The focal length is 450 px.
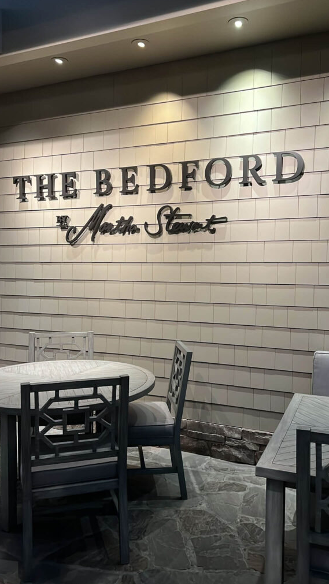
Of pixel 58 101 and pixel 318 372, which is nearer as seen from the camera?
pixel 318 372

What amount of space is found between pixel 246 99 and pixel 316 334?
5.68ft

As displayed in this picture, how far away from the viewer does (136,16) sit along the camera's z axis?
118 inches

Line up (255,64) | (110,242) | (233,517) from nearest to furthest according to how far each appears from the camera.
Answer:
(233,517), (255,64), (110,242)

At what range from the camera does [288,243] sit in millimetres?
3114

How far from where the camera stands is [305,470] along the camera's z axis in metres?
1.32

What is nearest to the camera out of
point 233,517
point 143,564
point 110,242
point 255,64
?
point 143,564

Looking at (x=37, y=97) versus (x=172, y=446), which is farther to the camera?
(x=37, y=97)

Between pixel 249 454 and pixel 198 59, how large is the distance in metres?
2.96

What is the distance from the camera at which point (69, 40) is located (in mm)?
3241

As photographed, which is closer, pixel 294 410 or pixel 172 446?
pixel 294 410

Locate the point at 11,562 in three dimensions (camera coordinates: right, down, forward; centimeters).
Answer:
(-73, 130, 215)

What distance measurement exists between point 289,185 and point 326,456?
78.7 inches

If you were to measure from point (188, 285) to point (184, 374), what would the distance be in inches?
39.2

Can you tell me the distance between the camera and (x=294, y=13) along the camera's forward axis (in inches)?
109

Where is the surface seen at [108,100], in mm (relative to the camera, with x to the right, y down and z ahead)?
(-457, -1580, 3680)

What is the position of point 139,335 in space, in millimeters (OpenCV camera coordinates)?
(-204, 356, 3668)

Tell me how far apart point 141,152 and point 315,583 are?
9.89 ft

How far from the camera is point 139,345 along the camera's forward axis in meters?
3.67

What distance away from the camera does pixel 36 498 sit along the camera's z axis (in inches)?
77.9

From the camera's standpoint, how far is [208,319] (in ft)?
11.1

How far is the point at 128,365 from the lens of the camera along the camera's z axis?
9.93ft

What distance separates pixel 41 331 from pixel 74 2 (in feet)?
8.66
